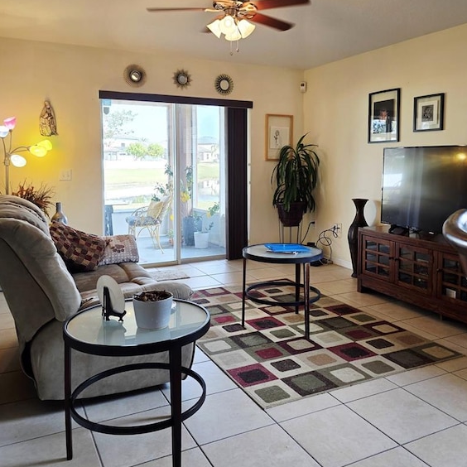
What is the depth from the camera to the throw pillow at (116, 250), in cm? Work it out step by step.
Opposite edges: (100, 261), (138, 261)
True size across the line of sight ≈ 34.1 cm
Size in pixels = 138 − 100 = 38 px
Focal length ≈ 440 px
Depth = focal length × true size / size in pixels = 440 × 34.1 / 38 = 394.8 cm
